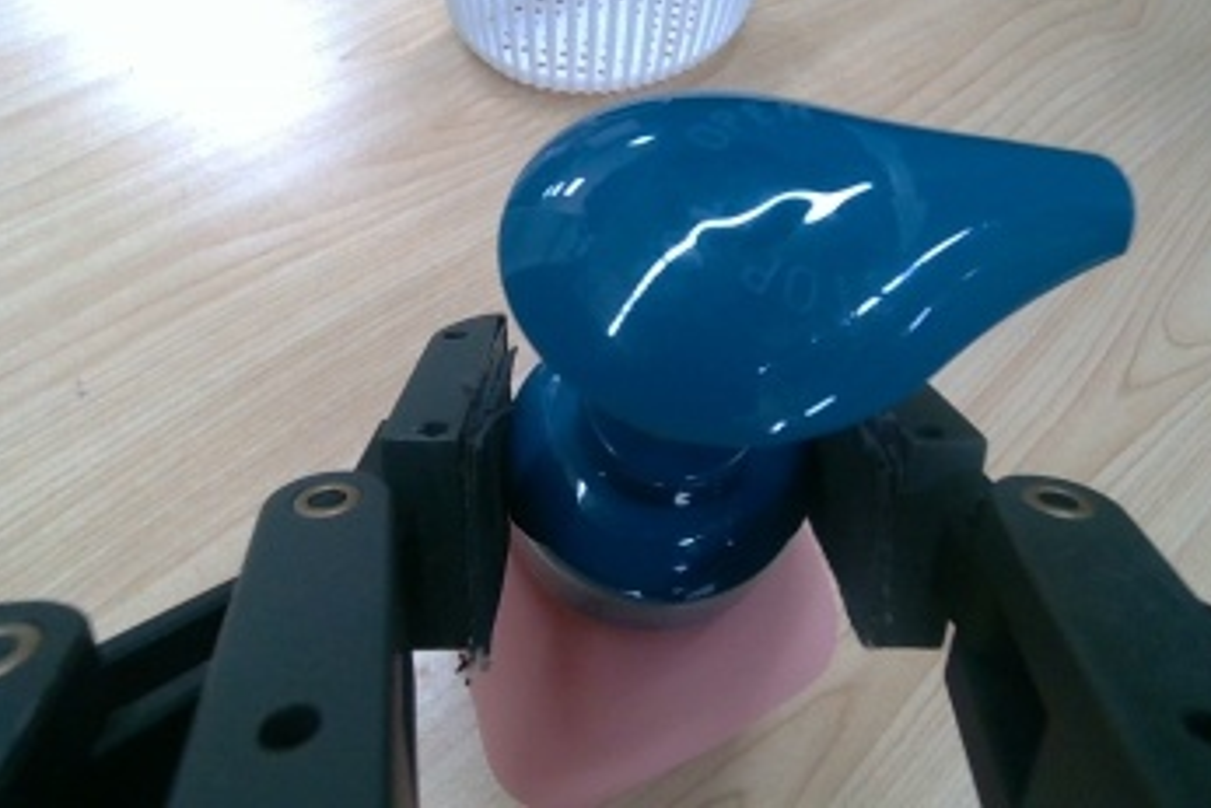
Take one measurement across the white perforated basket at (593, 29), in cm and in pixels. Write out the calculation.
True span ≈ 10.7 cm
Edges: (460, 29), (736, 29)
Span in pixels = 736 - 460 = 276 px
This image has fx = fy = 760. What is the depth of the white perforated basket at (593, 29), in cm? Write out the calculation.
Distance = focal length × true span / span in pixels = 760 × 10.7 / 276 = 29.5 cm
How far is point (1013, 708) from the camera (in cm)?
6.9
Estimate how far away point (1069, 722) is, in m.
0.055
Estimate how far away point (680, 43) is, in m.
0.284
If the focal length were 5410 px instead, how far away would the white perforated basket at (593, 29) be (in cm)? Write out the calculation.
Distance = focal length × true span / span in pixels = 5410 × 10.7 / 276 = 209.7 cm
